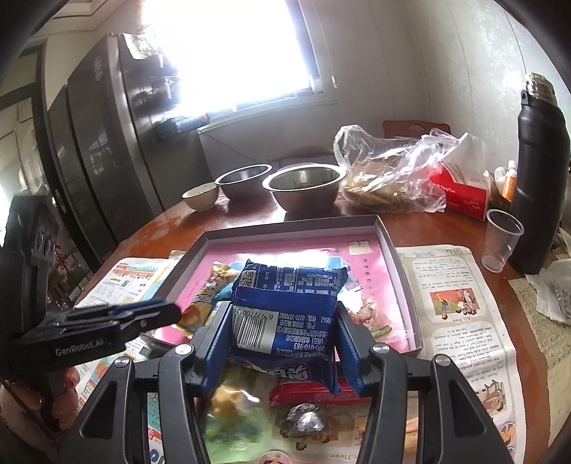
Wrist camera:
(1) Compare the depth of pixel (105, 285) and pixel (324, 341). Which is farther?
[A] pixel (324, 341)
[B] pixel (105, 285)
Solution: B
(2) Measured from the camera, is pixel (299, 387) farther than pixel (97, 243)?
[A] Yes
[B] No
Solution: B
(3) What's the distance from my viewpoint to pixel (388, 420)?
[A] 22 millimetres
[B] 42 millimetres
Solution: B
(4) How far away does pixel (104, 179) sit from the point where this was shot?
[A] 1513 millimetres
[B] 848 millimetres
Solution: B
